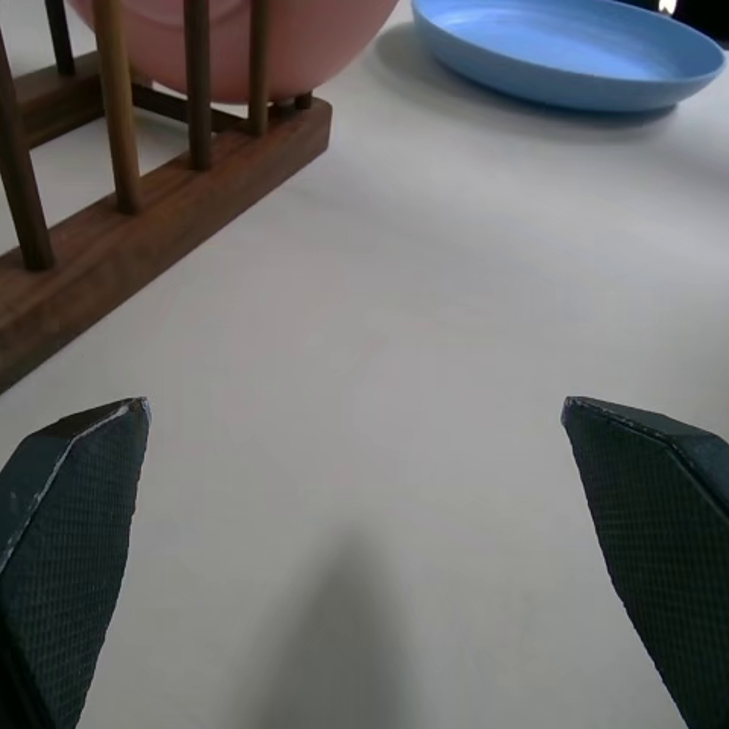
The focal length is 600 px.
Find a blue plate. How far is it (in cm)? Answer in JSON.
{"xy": [573, 53], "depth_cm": 40.3}
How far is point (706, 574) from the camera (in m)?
0.066
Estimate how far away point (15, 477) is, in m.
0.069
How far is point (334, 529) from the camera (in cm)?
14.0
